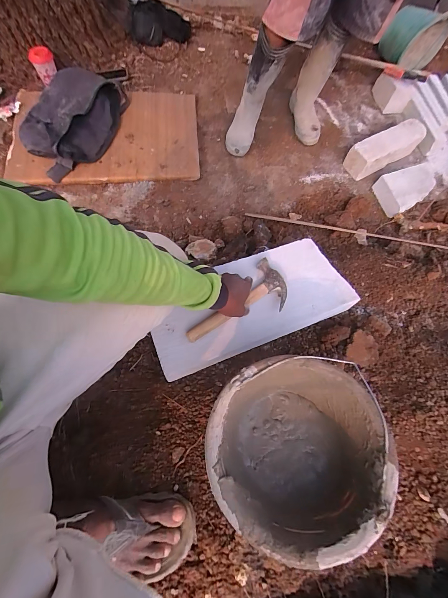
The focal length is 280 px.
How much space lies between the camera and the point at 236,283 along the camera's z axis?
555 mm

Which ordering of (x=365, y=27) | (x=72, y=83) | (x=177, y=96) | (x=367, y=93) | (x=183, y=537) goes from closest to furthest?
(x=183, y=537)
(x=365, y=27)
(x=72, y=83)
(x=177, y=96)
(x=367, y=93)

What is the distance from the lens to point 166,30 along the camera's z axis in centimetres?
143.8

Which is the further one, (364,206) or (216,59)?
(216,59)

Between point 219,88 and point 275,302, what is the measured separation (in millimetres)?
1165

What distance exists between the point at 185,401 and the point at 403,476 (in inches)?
17.12

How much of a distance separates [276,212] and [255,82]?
0.429 metres

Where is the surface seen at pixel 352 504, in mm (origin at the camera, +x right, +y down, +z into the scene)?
(184, 294, 400)

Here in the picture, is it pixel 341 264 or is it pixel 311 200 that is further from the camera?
pixel 311 200

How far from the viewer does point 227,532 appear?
46.5 cm

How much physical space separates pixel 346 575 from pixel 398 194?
113.2cm

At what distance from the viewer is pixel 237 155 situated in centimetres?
110.3

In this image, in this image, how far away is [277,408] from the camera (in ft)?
1.633

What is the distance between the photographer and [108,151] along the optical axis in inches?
42.68

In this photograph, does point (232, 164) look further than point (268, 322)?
Yes

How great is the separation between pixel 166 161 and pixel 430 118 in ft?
3.786

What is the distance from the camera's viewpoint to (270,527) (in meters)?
0.360

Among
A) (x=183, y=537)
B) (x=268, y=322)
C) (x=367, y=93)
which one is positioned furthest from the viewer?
(x=367, y=93)

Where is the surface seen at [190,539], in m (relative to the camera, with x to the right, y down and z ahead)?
(-0.053, 0.381, 0.445)

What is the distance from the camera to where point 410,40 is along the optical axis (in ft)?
4.595

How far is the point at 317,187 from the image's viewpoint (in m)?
1.101

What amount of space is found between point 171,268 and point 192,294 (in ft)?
0.200

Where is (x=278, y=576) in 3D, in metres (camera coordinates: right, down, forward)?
(0.090, 0.459, 0.464)
